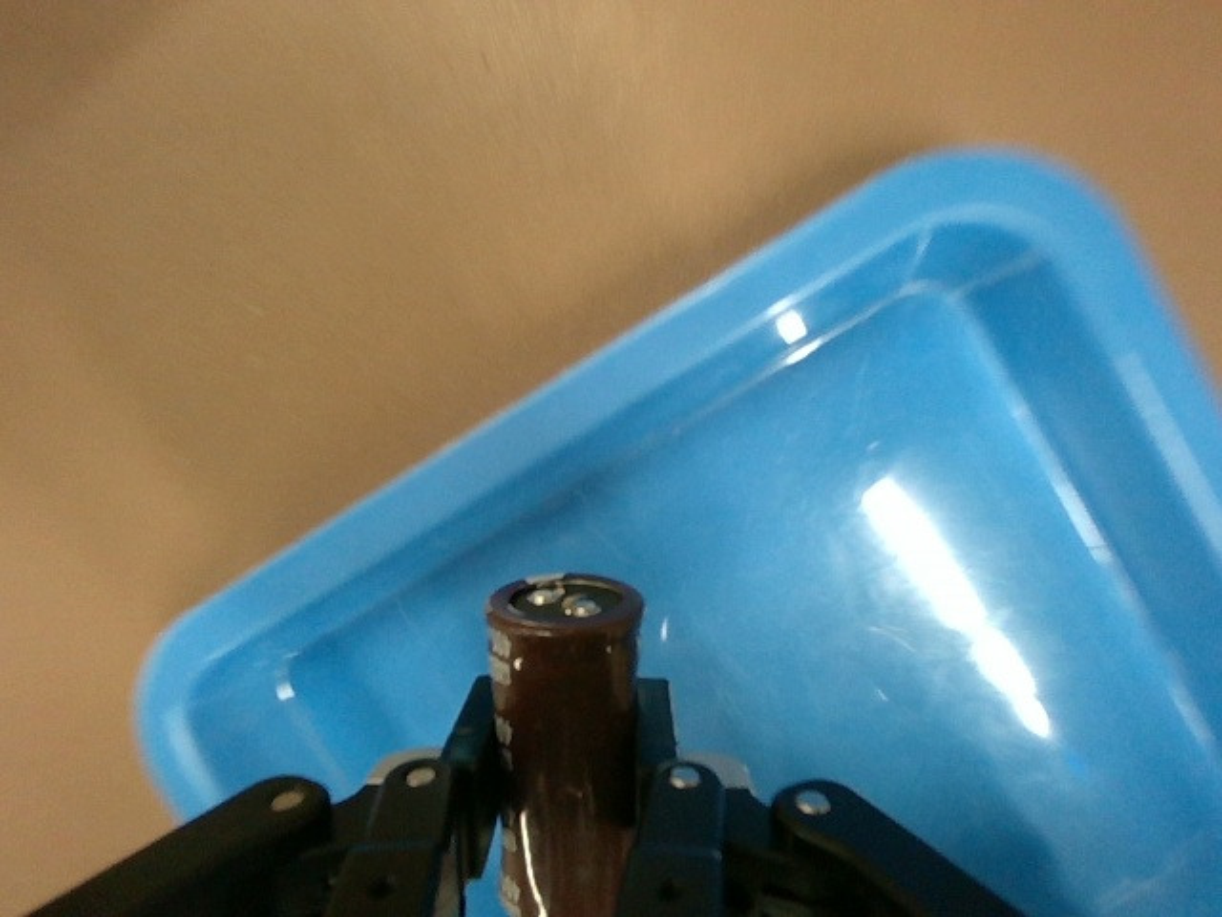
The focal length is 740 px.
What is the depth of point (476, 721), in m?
0.141
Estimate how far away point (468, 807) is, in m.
0.123
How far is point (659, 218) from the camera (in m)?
0.185
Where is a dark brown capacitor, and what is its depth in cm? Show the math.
Position in the image: (562, 631)
Edges: (501, 746), (632, 746)
Size in pixels = 632 - 501 = 131 px
Physical size ~ 2.3 cm
Distance from the camera = focal length * physical size / size in pixels = 740 * 2.3 / 131 = 13.0 cm
